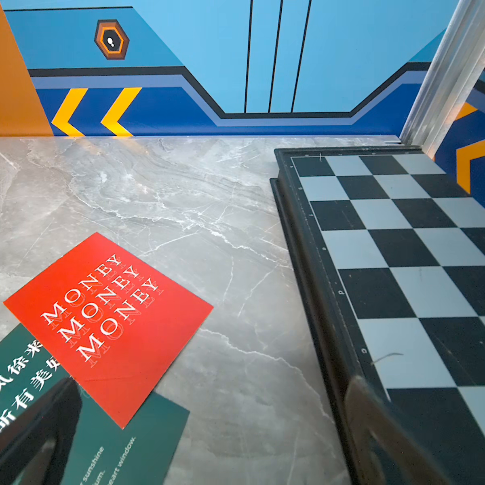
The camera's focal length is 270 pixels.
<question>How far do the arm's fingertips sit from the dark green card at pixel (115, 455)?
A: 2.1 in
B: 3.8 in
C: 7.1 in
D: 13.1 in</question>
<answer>B</answer>
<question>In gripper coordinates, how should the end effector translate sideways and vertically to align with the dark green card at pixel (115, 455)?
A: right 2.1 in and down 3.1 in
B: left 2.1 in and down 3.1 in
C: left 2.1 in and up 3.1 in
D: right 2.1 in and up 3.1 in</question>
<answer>B</answer>
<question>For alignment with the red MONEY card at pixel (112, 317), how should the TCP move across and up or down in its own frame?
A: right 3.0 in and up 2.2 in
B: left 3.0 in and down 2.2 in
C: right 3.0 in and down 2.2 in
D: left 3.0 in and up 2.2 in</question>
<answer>B</answer>
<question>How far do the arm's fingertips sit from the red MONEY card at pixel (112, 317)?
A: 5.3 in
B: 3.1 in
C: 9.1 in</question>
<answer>A</answer>
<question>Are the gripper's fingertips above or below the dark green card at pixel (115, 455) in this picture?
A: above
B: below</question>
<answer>A</answer>
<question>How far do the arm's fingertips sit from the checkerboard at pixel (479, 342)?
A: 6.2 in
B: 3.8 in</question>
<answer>A</answer>
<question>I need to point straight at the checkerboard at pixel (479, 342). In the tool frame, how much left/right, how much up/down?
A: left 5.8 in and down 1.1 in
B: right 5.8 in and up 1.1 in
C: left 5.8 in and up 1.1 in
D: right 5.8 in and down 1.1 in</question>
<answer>D</answer>
